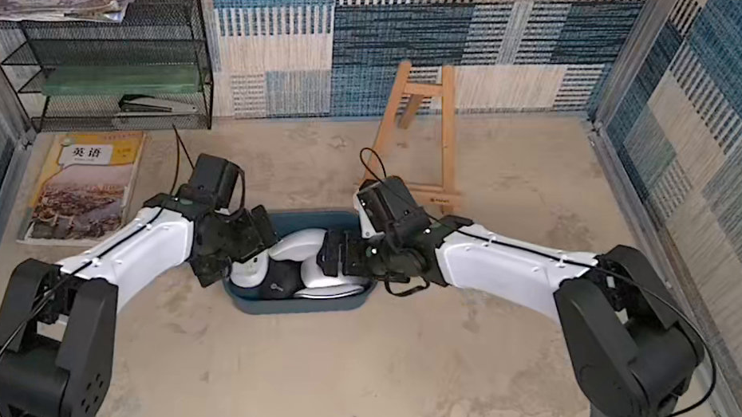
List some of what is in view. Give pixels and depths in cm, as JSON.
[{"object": "black wire mesh shelf", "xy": [131, 72], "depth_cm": 113.2}, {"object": "black stapler", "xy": [132, 102], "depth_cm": 110.5}]
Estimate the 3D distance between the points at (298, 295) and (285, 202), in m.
0.218
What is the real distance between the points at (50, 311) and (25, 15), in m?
0.455
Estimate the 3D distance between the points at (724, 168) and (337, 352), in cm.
65.4
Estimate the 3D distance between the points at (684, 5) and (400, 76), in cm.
49.4
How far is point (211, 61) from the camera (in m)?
1.139
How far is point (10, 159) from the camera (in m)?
1.229
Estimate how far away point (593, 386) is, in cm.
52.7
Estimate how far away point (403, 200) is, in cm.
76.6
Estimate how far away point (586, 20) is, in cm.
110.1
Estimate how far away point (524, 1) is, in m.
1.067
